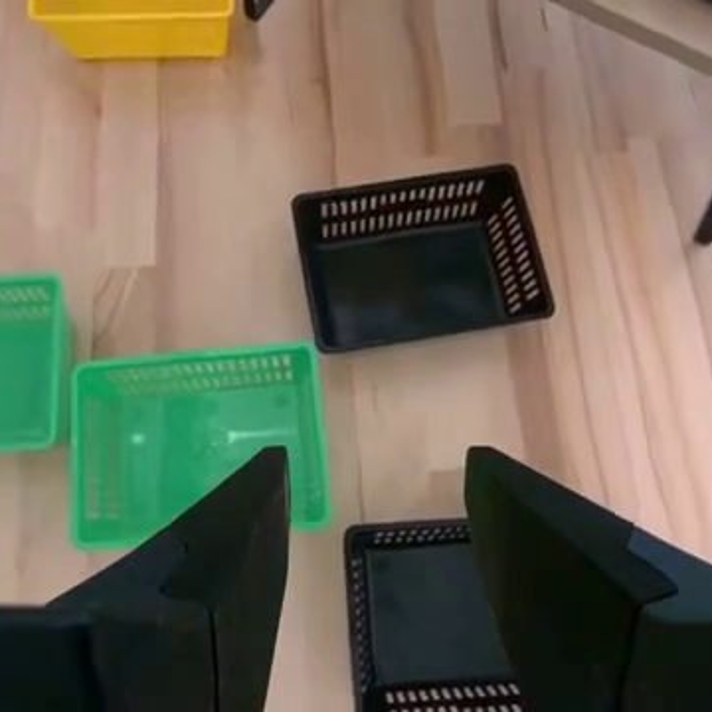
How far away does the black basket @ (420, 596) sit from the point where this was shot? I need it in inches. Reply in plain English.
The distance from the camera to the black basket @ (420, 596) is 16.1 inches.
How far above or below the gripper's pointing line does the black basket @ (420, 596) sit in the in-hand camera? I need it in inches. Reply in plain English.
In gripper coordinates, the vertical delta from the gripper's pointing axis to the black basket @ (420, 596) is 9.1 inches down.
hmm, the black basket @ (420, 596)... left of my hand or right? Reply in plain English.
To center on the black basket @ (420, 596), the arm must translate right.
